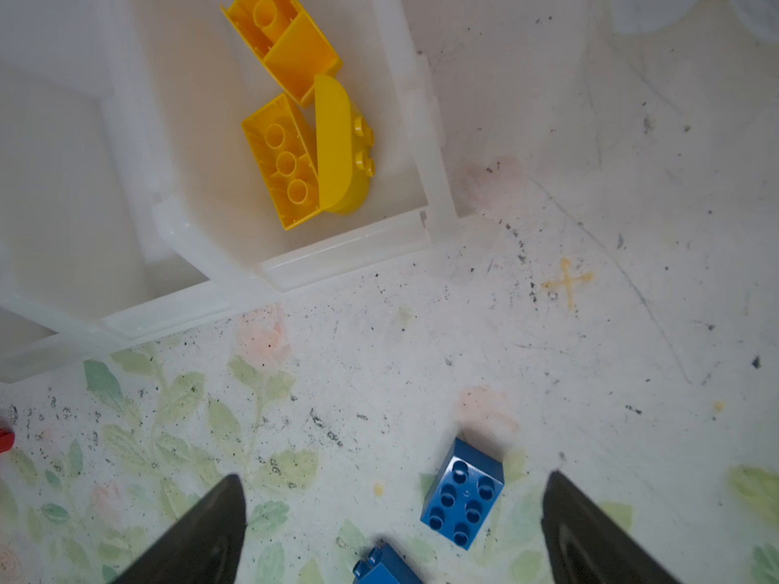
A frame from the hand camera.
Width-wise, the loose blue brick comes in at 0.035 m.
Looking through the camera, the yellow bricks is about 0.199 m away.
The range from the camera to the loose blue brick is 0.197 m.
